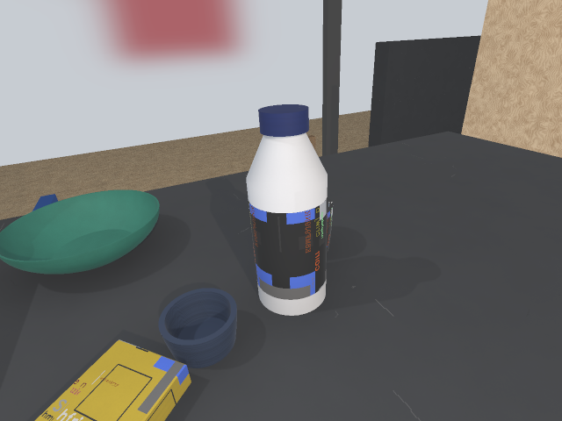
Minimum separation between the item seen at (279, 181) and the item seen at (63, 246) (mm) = 112mm
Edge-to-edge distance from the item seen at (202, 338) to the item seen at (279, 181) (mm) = 25mm
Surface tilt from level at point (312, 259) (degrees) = 90 deg
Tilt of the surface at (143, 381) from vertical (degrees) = 90 deg
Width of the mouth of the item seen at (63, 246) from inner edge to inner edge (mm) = 134mm
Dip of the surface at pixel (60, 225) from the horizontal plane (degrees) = 42 deg
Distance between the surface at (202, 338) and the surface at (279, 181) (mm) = 101mm
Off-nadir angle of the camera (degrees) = 63 deg
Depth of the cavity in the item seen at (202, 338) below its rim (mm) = 21mm
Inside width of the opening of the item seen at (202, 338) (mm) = 41mm
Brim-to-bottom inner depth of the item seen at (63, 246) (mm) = 33mm
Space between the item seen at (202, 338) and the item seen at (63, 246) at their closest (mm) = 86mm
